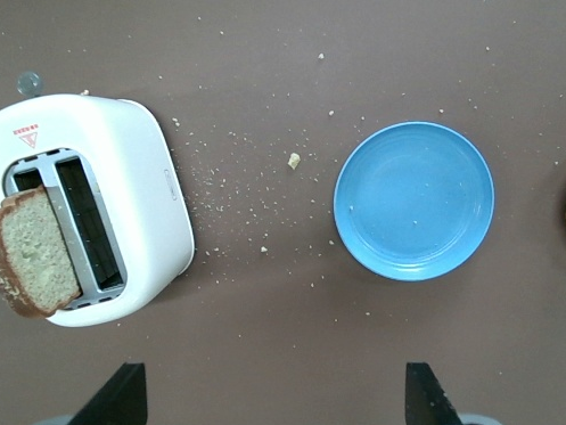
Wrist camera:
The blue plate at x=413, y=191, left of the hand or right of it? Right
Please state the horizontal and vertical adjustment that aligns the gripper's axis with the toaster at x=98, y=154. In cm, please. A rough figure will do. 18 cm to the left, then 9 cm up
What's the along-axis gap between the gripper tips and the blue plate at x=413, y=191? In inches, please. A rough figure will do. 16 in
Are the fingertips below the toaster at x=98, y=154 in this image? Yes
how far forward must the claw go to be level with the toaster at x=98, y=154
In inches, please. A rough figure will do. 10 in
